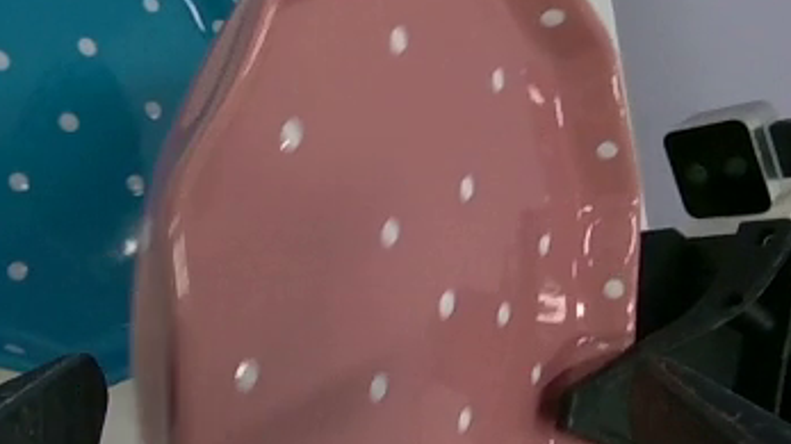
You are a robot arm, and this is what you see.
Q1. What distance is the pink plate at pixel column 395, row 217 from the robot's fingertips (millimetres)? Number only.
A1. 59

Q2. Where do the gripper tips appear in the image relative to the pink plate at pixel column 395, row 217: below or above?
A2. below

